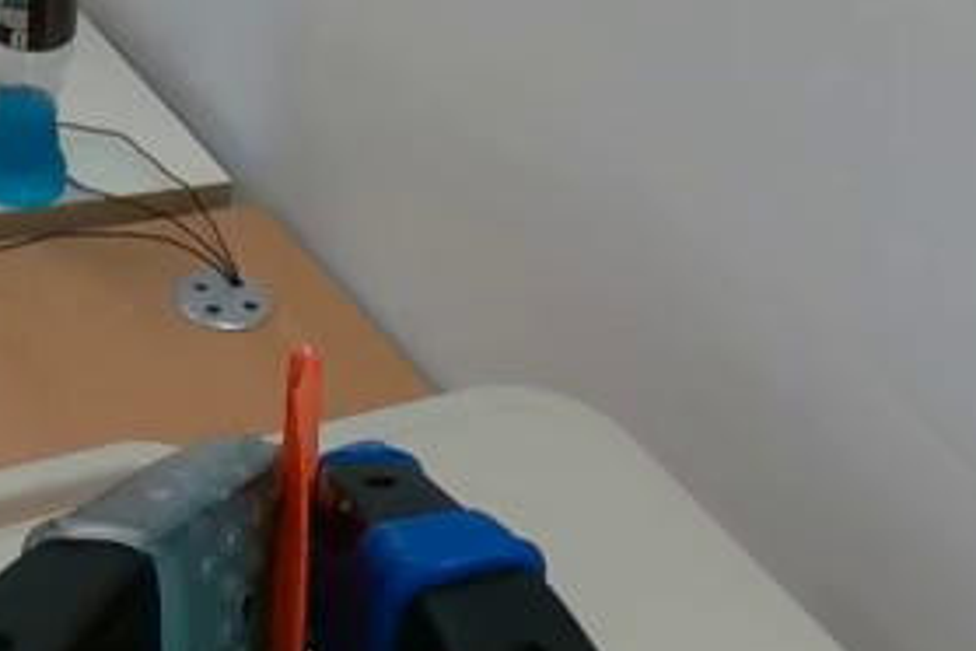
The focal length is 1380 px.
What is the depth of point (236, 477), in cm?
11.5
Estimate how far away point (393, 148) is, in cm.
100.5
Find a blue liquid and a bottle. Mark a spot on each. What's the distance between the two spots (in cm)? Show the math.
Blue liquid: at (19, 159), depth: about 106.6 cm
Bottle: at (29, 1), depth: about 96.9 cm
Offset in the image plane: about 9.8 cm
Depth offset = 106.6 - 96.9 = 9.7 cm
Total distance = sqrt(offset in the image plane^2 + depth offset^2) = sqrt(9.8^2 + 9.7^2) = 13.8 cm
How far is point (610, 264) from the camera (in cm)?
85.5
